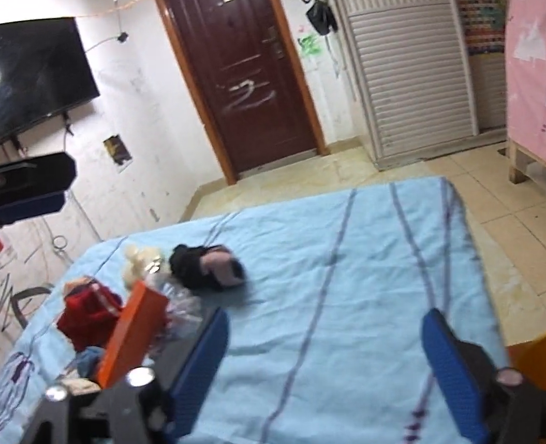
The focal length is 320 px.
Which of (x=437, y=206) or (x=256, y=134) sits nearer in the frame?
(x=437, y=206)

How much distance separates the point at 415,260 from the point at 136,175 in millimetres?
2039

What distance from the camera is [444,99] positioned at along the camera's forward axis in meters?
1.72

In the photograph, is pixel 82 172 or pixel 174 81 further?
pixel 174 81

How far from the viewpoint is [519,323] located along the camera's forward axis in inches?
30.70

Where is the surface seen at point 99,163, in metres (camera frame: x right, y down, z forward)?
(-1.000, -0.331, 1.602)

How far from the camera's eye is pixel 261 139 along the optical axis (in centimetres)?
263.0

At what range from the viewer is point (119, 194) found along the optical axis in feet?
5.69

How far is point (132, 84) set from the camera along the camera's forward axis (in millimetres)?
2083

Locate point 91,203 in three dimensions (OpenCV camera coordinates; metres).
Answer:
(-0.956, -0.102, 1.470)

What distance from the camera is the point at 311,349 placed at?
0.626ft

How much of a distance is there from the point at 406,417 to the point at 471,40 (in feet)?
7.32

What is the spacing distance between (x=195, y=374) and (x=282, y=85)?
8.415 feet

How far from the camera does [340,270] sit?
0.797 feet

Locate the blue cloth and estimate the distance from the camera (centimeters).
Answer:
[345, 271], 23.9 centimeters

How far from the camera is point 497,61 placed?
61.23 inches

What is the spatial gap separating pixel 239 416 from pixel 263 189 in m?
2.31

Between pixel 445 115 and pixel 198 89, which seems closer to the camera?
pixel 445 115
